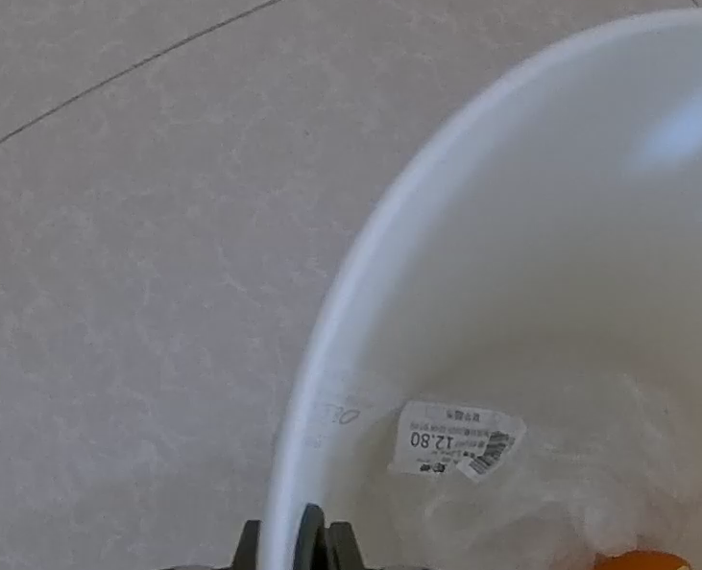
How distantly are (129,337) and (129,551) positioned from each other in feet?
0.324

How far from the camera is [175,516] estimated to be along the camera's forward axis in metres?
0.286

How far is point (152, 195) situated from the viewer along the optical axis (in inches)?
13.39

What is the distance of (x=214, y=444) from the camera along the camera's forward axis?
0.294 metres

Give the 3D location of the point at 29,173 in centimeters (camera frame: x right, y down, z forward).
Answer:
(-17.4, -6.5, 35.2)

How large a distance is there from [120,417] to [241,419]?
58 mm

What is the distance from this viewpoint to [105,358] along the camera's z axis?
0.314m

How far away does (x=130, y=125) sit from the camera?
355mm

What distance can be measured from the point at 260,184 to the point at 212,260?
0.044 meters

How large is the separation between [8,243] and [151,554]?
0.179 metres

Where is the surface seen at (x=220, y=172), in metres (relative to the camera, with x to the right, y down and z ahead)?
(-0.064, -0.056, 0.340)

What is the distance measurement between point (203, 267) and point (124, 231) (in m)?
0.048

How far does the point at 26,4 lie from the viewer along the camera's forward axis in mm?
385

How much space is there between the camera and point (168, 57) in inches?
14.47

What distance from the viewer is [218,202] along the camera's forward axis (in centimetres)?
33.4

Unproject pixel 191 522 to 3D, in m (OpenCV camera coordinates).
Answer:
(-0.069, 0.101, 0.284)

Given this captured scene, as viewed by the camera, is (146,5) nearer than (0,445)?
No

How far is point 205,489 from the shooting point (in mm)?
289

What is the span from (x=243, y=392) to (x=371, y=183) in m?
0.112
